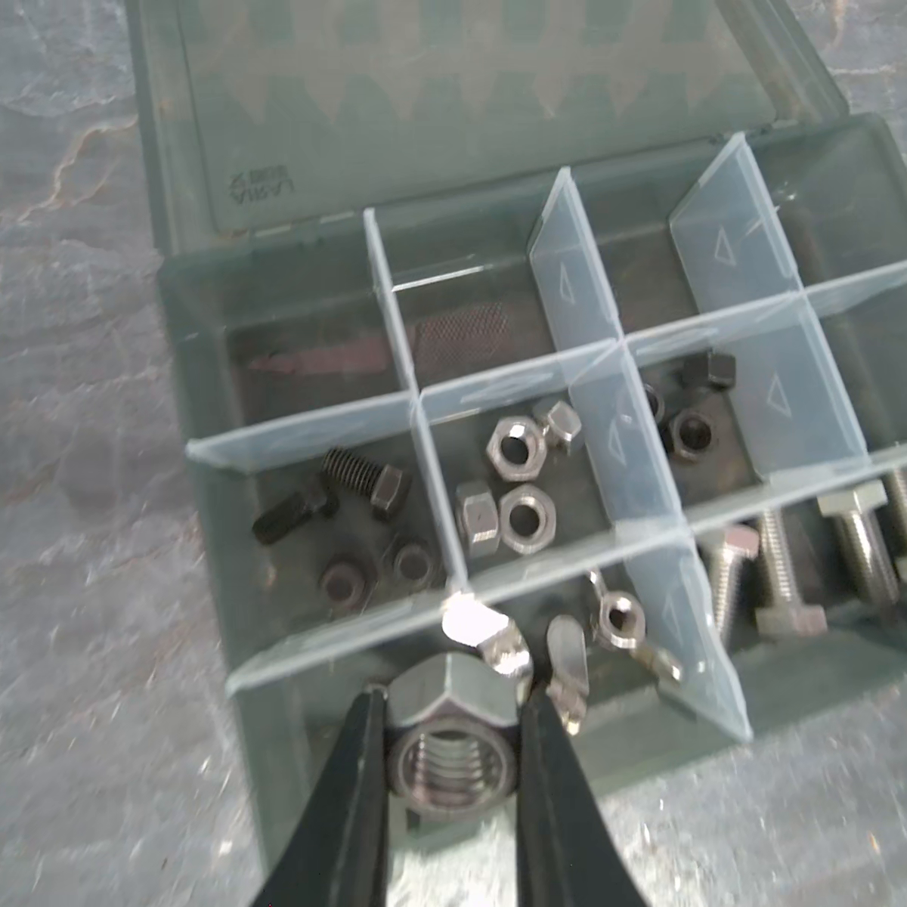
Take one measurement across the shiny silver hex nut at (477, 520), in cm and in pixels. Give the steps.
Physical size ≈ 2.7 cm
Endpoints: (472, 482), (483, 556)
Size in the image = √((483 - 472)² + (556 - 482)²) = 75 px
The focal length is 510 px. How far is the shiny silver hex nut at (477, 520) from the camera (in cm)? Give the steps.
Distance = focal length · physical size / size in the image = 510 · 2.7 / 75 = 18.4 cm
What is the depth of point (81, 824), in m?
0.184
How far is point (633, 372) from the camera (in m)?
0.170
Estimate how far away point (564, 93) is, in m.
0.256
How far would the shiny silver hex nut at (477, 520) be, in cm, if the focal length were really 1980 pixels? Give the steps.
Distance = focal length · physical size / size in the image = 1980 · 2.7 / 75 = 71.3 cm
